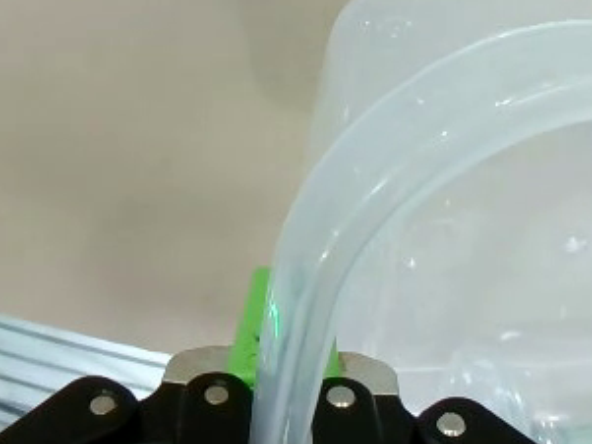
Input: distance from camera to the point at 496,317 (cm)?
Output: 27.2 cm from the camera.
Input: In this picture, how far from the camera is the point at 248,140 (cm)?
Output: That's 31.4 cm.
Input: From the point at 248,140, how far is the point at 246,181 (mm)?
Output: Looks like 21 mm.
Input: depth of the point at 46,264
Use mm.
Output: About 344 mm from the camera.
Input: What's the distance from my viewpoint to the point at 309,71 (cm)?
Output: Its depth is about 29.9 cm.
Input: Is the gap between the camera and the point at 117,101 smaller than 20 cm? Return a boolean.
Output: False
